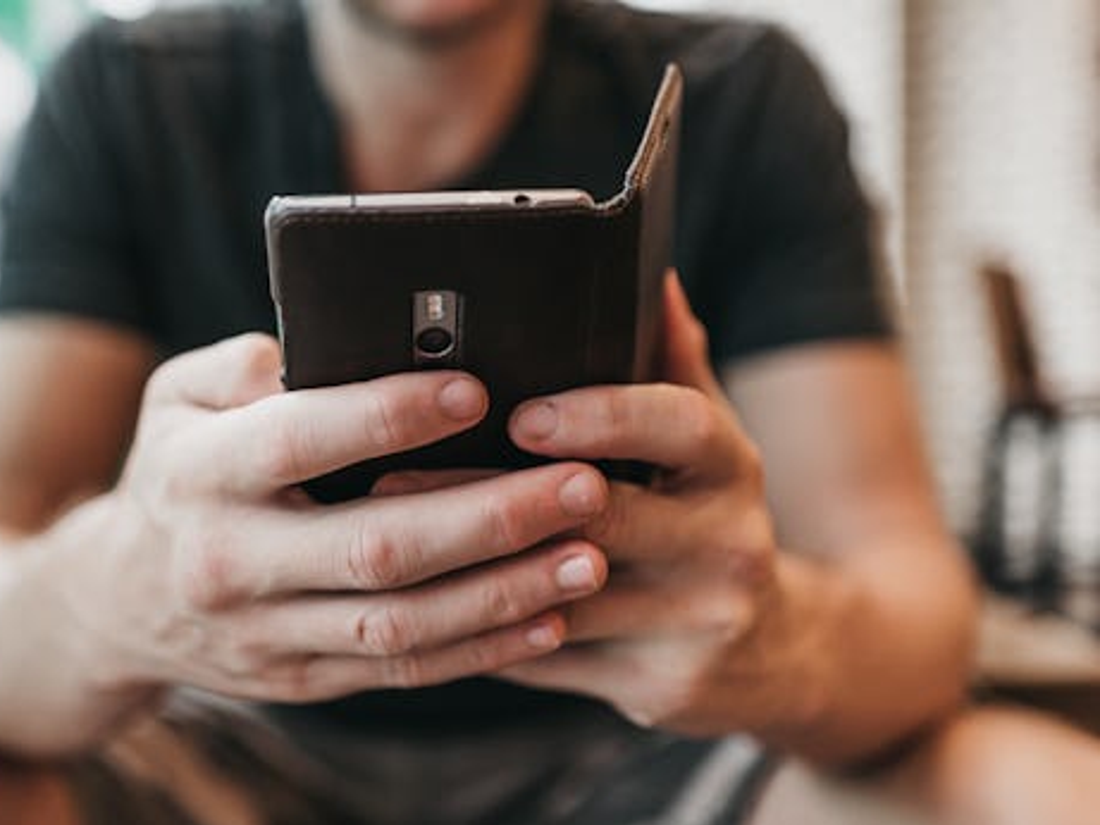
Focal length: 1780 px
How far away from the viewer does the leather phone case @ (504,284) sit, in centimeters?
47.3 centimetres
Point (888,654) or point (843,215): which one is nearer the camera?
point (888,654)
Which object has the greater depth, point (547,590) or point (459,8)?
point (459,8)
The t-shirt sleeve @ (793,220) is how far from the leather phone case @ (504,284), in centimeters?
37.1 centimetres
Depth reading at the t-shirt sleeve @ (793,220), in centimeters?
81.1 centimetres
